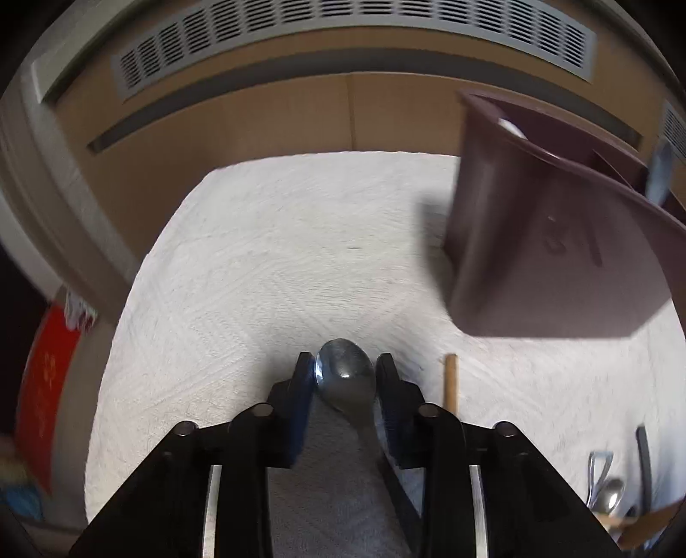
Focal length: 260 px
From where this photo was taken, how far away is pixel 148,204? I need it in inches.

13.6 inches

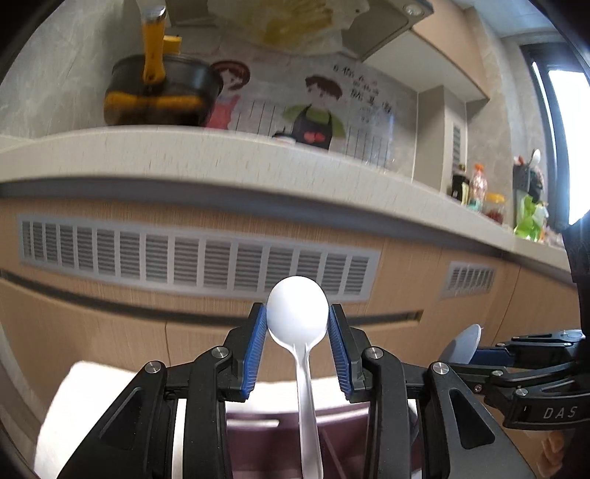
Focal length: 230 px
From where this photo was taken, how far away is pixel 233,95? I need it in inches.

26.8 inches

